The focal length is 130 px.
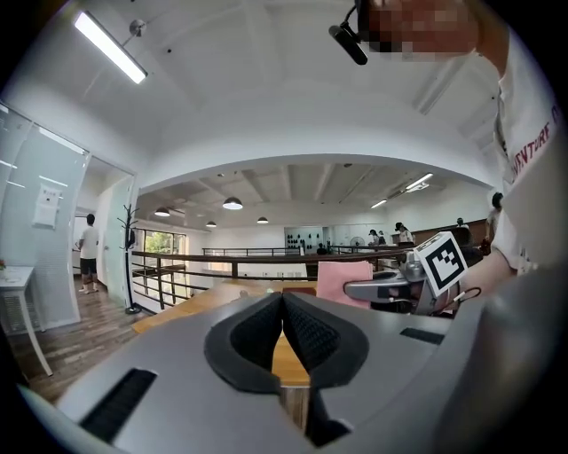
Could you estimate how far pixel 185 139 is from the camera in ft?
5.817

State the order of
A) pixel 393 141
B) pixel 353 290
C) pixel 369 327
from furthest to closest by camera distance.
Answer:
pixel 393 141
pixel 353 290
pixel 369 327

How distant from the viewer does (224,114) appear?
1731mm

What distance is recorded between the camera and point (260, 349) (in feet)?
0.238

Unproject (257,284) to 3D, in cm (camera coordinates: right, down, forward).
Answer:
(-20.3, 50.3, 112.4)

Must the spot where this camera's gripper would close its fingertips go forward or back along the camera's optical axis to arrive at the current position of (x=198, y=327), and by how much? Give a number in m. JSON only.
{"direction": "back", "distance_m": 0.059}

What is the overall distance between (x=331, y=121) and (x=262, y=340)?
223.5 centimetres

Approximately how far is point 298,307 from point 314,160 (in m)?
1.754

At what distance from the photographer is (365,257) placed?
4.095 ft

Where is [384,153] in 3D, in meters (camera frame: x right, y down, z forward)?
(1.358, -0.965, 1.364)

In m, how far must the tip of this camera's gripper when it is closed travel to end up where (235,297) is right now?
0.873

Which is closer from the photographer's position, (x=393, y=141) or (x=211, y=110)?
(x=393, y=141)

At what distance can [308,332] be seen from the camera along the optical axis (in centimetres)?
7.0

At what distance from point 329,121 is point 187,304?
2429 mm

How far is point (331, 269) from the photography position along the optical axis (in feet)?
0.787

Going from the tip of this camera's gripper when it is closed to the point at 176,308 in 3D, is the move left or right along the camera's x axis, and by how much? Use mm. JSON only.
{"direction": "left", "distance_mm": 579}

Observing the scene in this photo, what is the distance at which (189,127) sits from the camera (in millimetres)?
1810

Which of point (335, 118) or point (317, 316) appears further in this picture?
point (335, 118)

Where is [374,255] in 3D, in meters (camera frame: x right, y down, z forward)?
(0.989, 0.302, 1.240)

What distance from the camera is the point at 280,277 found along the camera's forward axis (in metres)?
1.331

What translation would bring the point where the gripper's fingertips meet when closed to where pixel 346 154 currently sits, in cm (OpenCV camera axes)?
(78.9, -93.8, 130.5)

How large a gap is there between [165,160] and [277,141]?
6.532ft

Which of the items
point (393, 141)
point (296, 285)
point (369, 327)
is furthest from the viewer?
point (393, 141)

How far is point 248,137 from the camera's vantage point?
1584 mm

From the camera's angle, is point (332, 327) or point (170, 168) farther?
point (170, 168)

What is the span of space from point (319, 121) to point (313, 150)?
544 mm

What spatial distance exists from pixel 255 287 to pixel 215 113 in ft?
8.941
